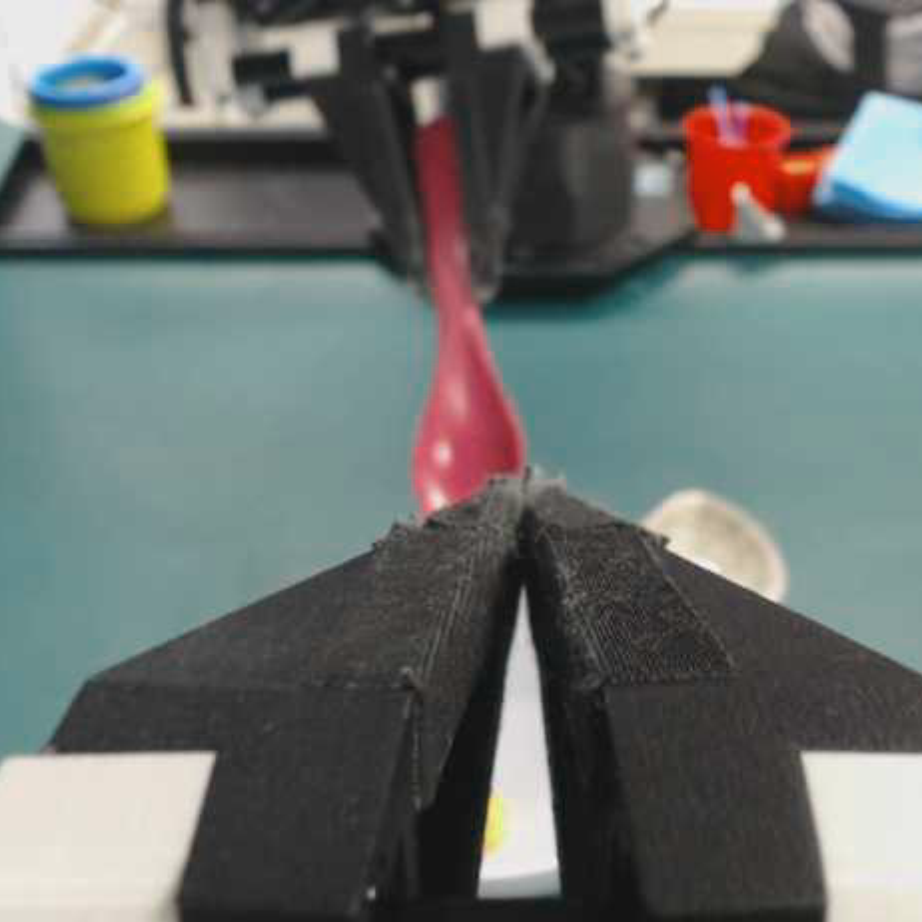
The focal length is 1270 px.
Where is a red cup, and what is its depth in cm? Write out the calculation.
Location: (733, 162)
Opposite edges: (690, 170), (781, 164)
Size in pixels = √((781 − 690)² + (170 − 164)²) = 91 px
Real size ≈ 5.9 cm
Depth = focal length × real size / size in pixels = 1270 × 5.9 / 91 = 82.3 cm
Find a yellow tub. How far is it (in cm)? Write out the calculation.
Location: (102, 136)
Opposite edges: (42, 148), (163, 134)
Size in pixels = √((163 − 42)² + (148 − 134)²) = 122 px
Real size ≈ 7.4 cm
Depth = focal length × real size / size in pixels = 1270 × 7.4 / 122 = 77.0 cm
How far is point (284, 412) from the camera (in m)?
0.644
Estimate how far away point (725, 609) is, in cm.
7.6
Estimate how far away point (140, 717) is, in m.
0.062
